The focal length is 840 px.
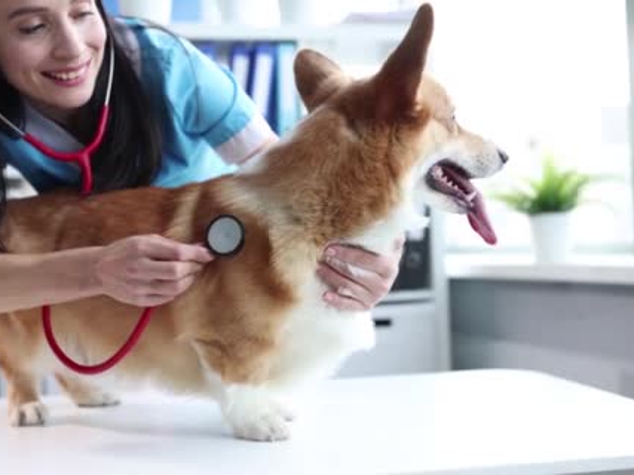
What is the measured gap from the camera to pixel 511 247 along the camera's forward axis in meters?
2.81

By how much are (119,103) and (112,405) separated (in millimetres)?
449

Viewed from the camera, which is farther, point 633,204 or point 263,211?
point 633,204

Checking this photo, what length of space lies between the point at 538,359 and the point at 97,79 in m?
1.52

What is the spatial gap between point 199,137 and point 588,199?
4.27 feet

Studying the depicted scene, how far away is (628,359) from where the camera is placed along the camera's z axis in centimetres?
192

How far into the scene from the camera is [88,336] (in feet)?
3.41

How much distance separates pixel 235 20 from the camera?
2.70 metres

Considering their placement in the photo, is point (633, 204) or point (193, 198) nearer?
point (193, 198)

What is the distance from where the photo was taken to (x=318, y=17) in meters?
2.64

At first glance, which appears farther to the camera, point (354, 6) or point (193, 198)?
point (354, 6)

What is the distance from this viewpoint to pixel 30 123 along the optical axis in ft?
3.86

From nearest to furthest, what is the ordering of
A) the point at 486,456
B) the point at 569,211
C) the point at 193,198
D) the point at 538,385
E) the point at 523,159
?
the point at 486,456 < the point at 193,198 < the point at 538,385 < the point at 569,211 < the point at 523,159

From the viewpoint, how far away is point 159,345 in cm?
99

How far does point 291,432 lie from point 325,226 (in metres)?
0.25

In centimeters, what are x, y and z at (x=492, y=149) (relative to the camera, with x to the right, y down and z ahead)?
(21, -11, 102)

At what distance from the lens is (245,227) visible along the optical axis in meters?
0.95

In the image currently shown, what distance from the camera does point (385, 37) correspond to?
8.58ft

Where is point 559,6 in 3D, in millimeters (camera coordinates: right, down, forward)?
(748, -715, 2638)

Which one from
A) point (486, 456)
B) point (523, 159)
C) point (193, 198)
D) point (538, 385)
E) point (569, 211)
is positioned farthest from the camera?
point (523, 159)

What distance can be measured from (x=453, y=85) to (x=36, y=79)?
1931mm

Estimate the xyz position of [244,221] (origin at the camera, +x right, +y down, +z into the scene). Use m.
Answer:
(-0.08, -0.02, 0.95)

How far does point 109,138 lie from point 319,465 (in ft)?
1.96
